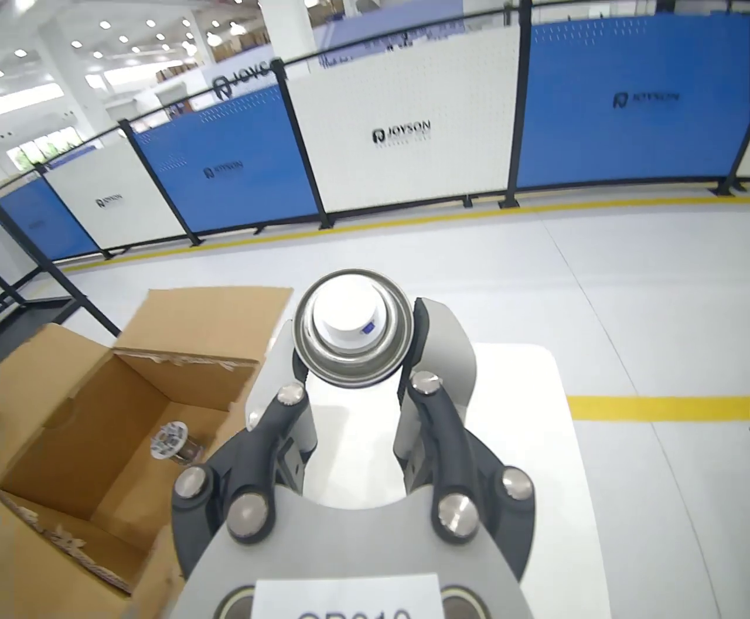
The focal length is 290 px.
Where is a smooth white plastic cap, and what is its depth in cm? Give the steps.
Pixel: (347, 310)
Edges: (349, 274), (349, 350)
Apparent size = 350 - 274 = 76 px
Real size ≈ 2.5 cm
Depth = focal length · real size / apparent size = 290 · 2.5 / 76 = 9.5 cm
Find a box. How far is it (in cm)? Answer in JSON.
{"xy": [82, 409], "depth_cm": 39.1}
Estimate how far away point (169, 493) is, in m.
0.398
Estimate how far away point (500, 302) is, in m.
1.396
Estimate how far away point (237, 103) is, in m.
1.956
